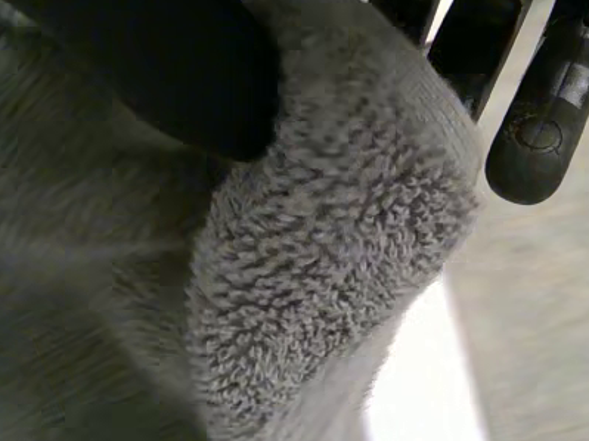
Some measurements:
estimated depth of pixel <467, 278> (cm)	67.4
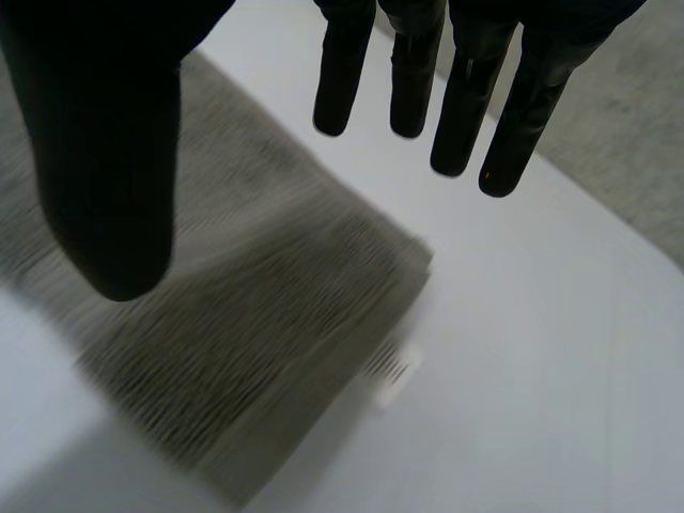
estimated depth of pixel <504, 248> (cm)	36.6
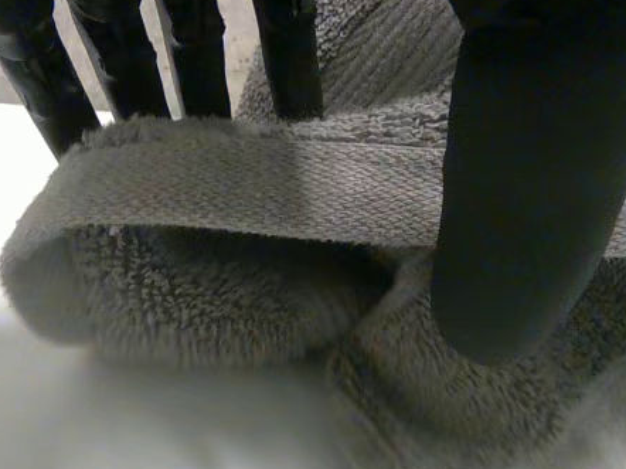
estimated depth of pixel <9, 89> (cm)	58.4
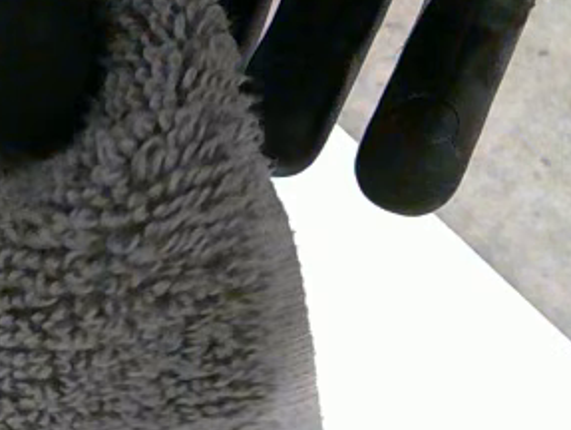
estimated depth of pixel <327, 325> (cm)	40.0
